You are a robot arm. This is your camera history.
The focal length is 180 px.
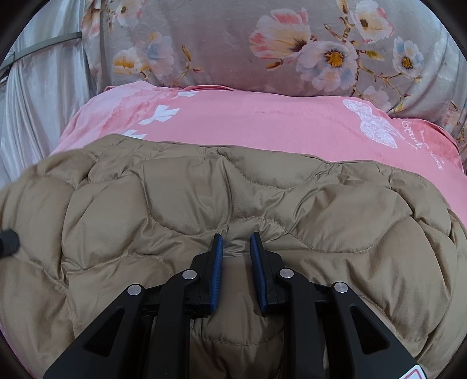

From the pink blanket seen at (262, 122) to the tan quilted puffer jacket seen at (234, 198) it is 0.27 m.
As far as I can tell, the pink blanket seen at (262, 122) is 0.35 m from the camera.
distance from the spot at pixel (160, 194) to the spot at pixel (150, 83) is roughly 0.68 m
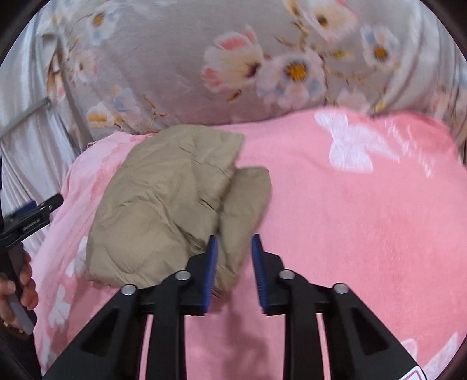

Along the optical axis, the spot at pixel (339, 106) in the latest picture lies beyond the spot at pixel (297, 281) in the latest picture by 0.40 m.
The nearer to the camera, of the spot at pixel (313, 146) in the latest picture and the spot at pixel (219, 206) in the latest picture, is the spot at pixel (219, 206) in the latest picture.
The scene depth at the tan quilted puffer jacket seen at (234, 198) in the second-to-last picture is 0.13 m.
